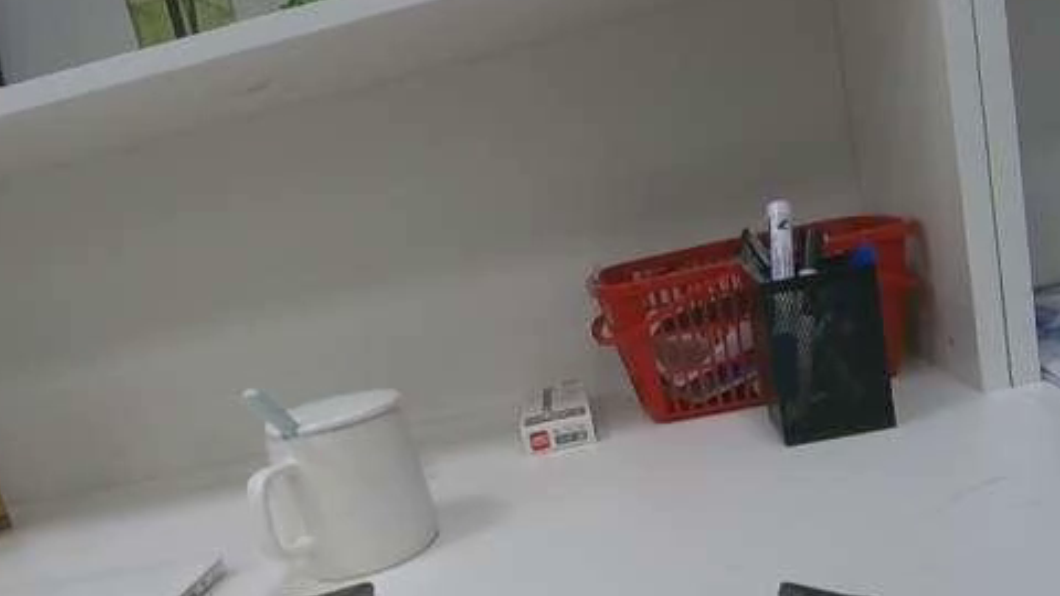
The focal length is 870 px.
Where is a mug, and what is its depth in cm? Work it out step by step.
Location: (341, 499)
Endpoints: (253, 513), (421, 465)
Apparent size = sqrt((421 - 253)^2 + (513 - 465)^2) = 175 px
Actual size ≈ 10.1 cm
Depth = focal length * actual size / apparent size = 870 * 10.1 / 175 = 50.2 cm
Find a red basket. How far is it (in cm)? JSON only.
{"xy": [679, 316], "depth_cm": 64.3}
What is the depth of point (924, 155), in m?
0.609
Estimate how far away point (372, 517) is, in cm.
50.5
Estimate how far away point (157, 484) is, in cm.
86.6
